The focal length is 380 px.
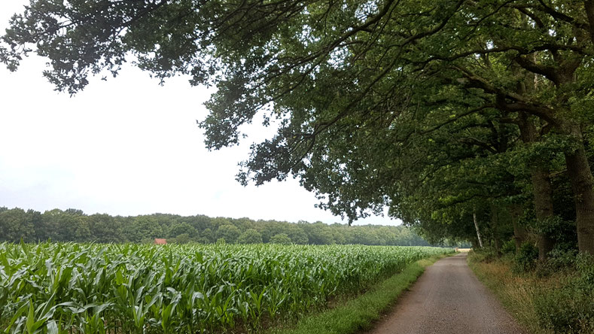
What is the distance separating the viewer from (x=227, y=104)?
26.0ft

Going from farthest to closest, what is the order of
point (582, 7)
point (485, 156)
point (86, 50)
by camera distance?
1. point (485, 156)
2. point (582, 7)
3. point (86, 50)

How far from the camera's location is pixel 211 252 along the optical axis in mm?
14458

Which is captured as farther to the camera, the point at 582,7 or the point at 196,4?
the point at 582,7

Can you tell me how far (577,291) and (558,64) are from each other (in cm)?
767

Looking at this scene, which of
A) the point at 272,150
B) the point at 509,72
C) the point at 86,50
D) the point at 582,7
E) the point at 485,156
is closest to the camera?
the point at 86,50

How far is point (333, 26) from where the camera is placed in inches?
382

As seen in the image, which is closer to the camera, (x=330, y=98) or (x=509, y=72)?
(x=330, y=98)

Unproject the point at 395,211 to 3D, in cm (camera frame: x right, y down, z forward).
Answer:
(596, 270, 2260)

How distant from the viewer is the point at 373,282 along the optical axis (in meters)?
16.9

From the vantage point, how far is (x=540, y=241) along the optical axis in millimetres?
14650

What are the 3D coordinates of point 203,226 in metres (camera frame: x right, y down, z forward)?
(-6.51, 4.25, 27.75)

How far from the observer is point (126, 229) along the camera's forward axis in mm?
23608

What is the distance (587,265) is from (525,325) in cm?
254

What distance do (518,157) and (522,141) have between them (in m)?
4.03

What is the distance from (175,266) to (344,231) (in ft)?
208

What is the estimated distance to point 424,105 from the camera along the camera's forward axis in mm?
12709

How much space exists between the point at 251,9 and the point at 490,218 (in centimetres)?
3139

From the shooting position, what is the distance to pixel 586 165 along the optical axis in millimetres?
11017

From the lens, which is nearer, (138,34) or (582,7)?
(138,34)

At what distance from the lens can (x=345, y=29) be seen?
9.25 meters

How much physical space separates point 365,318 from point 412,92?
6.33 m

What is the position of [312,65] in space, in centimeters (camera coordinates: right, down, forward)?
(38, -240, 911)
